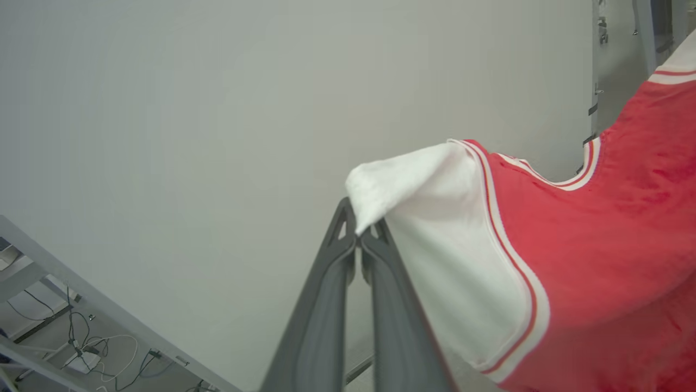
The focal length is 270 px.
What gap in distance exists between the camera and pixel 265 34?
32.4 cm

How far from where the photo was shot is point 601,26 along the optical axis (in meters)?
0.540

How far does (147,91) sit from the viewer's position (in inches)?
11.76

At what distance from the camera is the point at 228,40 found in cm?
31.2

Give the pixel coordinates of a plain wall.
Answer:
(190,109)

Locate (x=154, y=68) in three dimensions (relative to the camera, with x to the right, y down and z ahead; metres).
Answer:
(-0.220, -0.136, 0.295)

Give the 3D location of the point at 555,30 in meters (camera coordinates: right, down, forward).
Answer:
(0.405, -0.305, 0.495)

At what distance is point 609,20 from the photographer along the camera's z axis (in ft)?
1.769

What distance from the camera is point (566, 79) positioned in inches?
21.51

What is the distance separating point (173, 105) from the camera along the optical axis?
0.312 m

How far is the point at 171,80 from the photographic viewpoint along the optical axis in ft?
0.997
